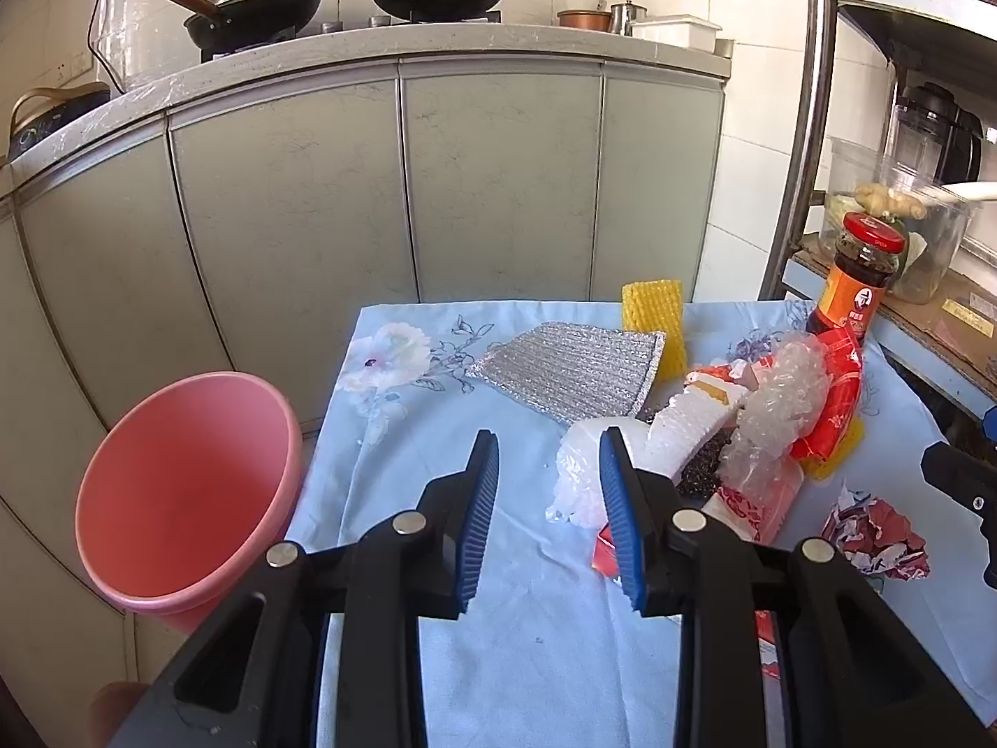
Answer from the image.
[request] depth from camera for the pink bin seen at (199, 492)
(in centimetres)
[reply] around 30 centimetres
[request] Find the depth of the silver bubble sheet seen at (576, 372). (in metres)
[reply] around 0.31 metres
